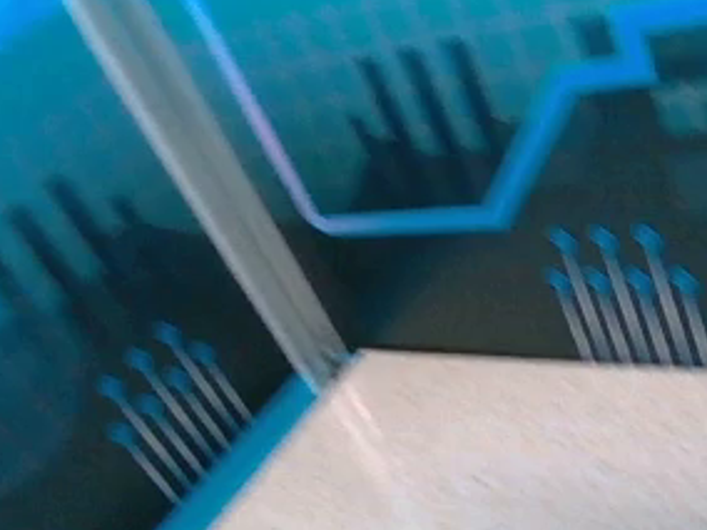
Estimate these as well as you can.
How far does the spot at <175, 177> sit from the spot at <53, 187> (m)? 0.119
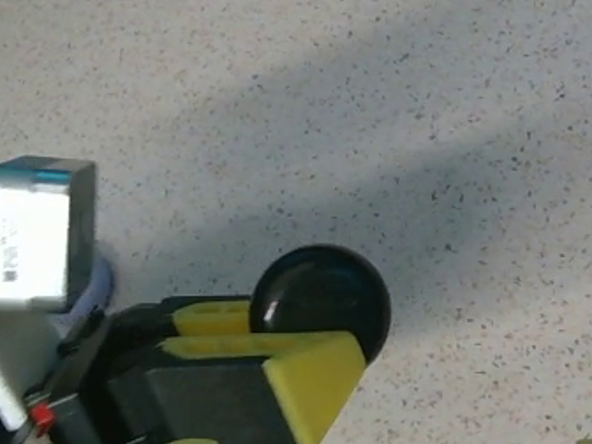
How far does the spot at <402, 67> sit from the spot at <279, 228> (m)? 0.123
